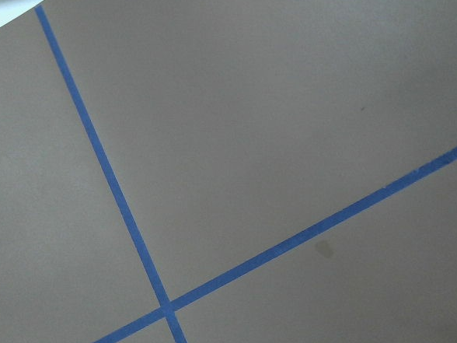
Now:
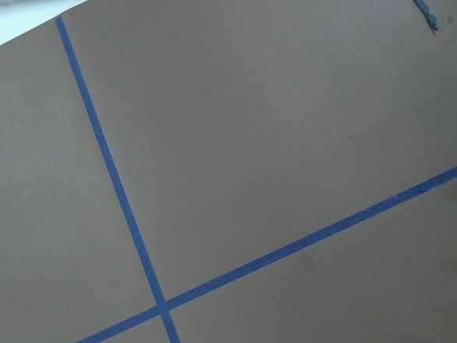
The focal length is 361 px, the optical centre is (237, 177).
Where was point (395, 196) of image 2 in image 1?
[416, 169]
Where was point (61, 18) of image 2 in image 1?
[41, 7]
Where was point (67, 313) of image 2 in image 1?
[63, 322]
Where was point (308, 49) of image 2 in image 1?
[310, 18]
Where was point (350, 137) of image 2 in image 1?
[362, 109]
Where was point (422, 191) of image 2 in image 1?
[446, 162]
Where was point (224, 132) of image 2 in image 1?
[223, 113]
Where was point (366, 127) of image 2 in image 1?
[379, 96]
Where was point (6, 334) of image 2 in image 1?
out of view
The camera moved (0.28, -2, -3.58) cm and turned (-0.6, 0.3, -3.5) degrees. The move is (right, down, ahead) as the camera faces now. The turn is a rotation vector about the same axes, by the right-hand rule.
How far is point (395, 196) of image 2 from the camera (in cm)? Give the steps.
Match in image 1: (416, 169)
Lens distortion: small
Corrected for the turn = (416, 169) rotated by (0.6, -0.3, 3.5) degrees = (414, 176)
Disparity in y = 176 − 196 = -20 px
Pixels from centre = 176 − 177 = -1 px
Depth = (focal length × move down − pixels from centre × move ahead) / disparity = (361 × (-2) − (-1) × (-3.58)) / (-20) = (-722 − 3.58) / (-20) = -725.58 / (-20) = 36.3 cm
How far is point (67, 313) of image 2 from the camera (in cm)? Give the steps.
Match in image 1: (63, 322)
Lens distortion: small
Corrected for the turn = (63, 322) rotated by (0.6, -0.3, 3.5) degrees = (53, 307)
Disparity in x = 53 − 67 = -14 px
Pixels from centre = 53 − 237 = -184 px
Depth = (focal length × move right − pixels from centre × move ahead) / disparity = (361 × 0.28 − (-184) × (-3.58)) / (-14) = (101.08 − 658.72) / (-14) = -557.64 / (-14) = 39.8 cm
